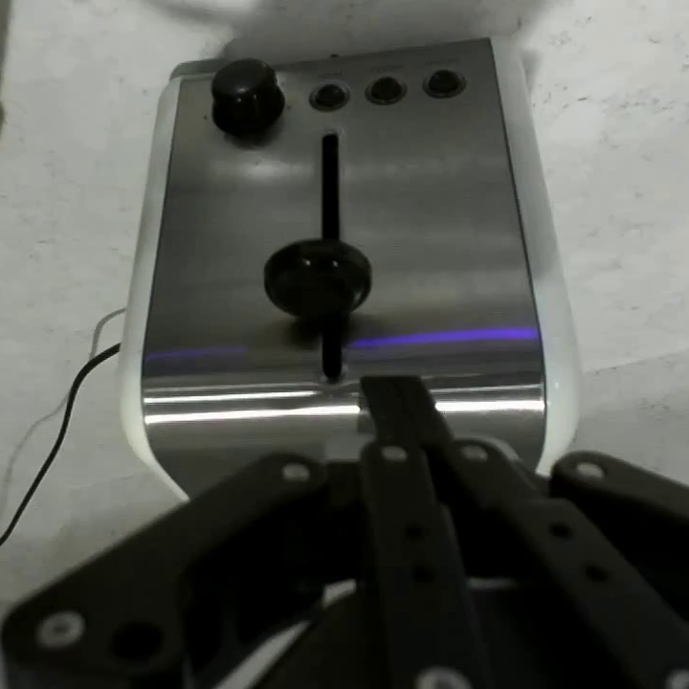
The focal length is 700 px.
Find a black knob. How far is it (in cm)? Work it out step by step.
Pixel: (250, 101)
Edges: (246, 59), (250, 136)
Size in the image = √((250 − 246)² + (136 − 59)²) = 77 px
Real size ≈ 2.9 cm
Depth = focal length × real size / size in the image = 700 × 2.9 / 77 = 26.4 cm
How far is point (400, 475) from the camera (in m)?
0.119
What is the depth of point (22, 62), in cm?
33.0
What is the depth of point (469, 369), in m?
0.221
